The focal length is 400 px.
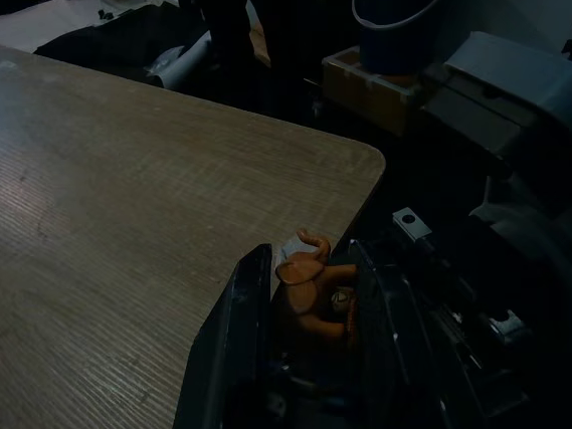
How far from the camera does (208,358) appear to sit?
71 millimetres

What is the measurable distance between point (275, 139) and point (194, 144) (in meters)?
0.08

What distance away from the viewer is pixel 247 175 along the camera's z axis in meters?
0.34

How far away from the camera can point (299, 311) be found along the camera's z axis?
0.10m

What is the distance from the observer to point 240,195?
31.9 cm

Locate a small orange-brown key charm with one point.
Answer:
(304,285)

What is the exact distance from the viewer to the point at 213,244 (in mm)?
286

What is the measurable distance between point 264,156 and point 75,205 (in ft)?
0.53

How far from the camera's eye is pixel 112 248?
291mm

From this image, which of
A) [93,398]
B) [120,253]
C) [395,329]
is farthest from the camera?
[120,253]

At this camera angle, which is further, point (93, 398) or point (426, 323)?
point (93, 398)

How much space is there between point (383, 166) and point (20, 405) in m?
0.29

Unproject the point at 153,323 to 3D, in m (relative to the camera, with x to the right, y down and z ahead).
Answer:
(-0.081, 0.066, 0.246)

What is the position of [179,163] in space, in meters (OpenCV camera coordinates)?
(-0.094, -0.045, 0.354)

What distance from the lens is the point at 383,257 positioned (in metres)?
0.10

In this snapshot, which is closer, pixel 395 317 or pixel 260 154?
pixel 395 317

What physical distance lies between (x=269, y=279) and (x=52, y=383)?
0.648 feet

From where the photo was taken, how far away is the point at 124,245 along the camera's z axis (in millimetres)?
292
